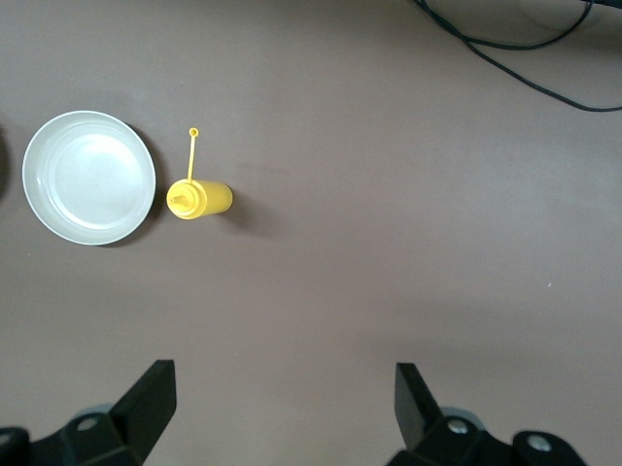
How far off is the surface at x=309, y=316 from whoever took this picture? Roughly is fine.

60 cm

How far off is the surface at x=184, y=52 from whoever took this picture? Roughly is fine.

56 cm

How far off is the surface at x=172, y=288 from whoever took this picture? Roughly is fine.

60 cm

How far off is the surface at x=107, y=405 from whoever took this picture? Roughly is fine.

62 cm

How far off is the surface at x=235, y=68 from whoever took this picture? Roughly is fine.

56 cm

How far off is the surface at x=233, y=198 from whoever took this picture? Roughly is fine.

58 cm

